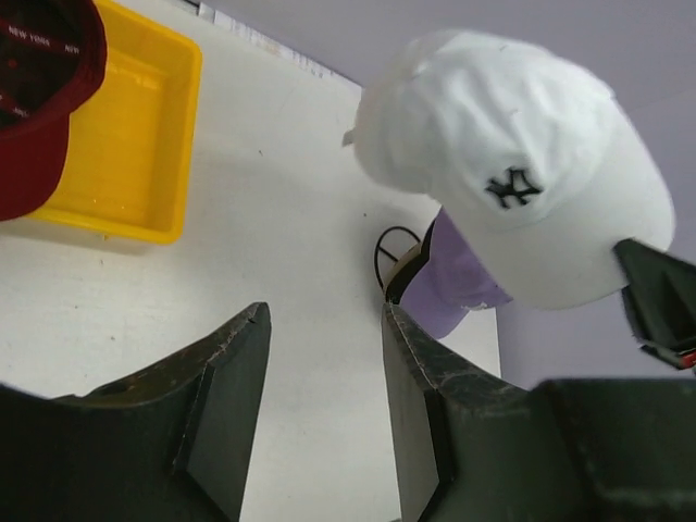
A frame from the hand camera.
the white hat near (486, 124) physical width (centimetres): 20.8
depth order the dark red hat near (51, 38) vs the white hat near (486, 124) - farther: dark red hat
